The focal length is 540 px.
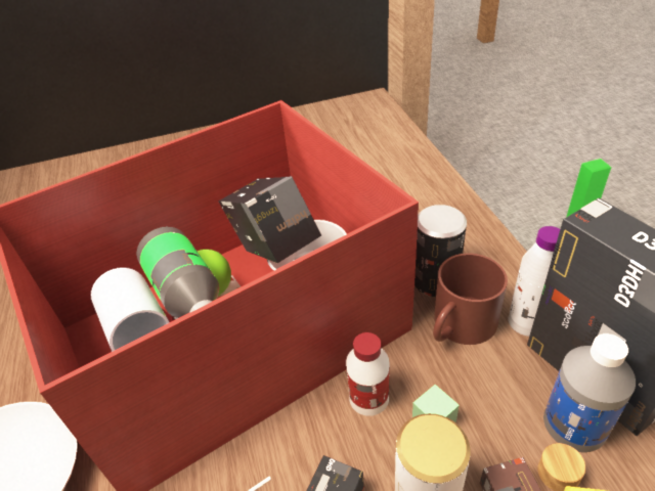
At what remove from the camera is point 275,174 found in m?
0.843

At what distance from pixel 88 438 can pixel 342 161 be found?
417 millimetres

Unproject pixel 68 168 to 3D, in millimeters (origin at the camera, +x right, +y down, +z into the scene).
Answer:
(-524, -156, 1098)

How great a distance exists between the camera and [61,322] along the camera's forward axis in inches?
30.41

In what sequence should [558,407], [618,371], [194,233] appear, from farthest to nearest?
[194,233] → [558,407] → [618,371]

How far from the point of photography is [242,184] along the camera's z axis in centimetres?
81.7

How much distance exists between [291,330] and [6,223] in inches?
14.60

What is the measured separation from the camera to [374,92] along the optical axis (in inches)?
48.83

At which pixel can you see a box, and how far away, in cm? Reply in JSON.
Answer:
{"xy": [270, 218], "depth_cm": 59.1}

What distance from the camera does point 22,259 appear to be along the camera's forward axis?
687 millimetres

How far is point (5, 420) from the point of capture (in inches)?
25.47

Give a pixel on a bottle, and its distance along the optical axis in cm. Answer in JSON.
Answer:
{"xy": [532, 280], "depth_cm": 65.3}

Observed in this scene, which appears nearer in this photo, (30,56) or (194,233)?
(194,233)

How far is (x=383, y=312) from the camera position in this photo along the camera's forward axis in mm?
672

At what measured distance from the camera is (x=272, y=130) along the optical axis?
2.608 feet

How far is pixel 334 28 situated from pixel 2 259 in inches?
31.88

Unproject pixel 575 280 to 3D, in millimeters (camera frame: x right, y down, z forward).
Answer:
(266, 38, 583)

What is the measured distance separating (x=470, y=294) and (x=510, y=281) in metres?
0.071
